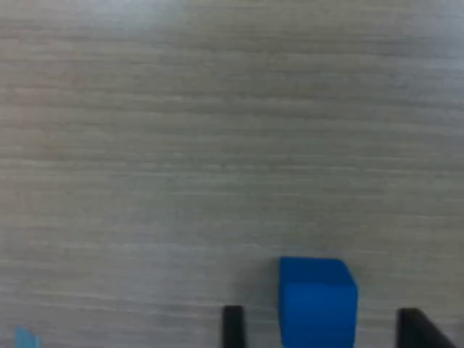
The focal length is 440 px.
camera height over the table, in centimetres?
17.2 cm
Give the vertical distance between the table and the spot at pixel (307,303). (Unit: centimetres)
2.7 cm
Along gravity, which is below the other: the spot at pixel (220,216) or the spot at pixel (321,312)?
The spot at pixel (220,216)
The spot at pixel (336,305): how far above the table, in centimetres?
2.7 cm
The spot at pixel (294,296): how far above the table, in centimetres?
2.6 cm
